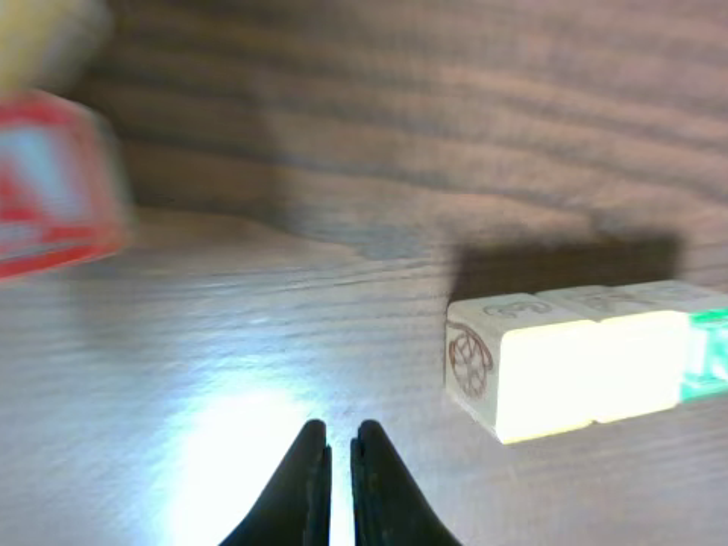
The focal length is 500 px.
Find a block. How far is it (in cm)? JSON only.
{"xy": [520, 343], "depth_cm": 12.7}
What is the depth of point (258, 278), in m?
0.134
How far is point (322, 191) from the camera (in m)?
0.134
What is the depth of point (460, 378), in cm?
14.9
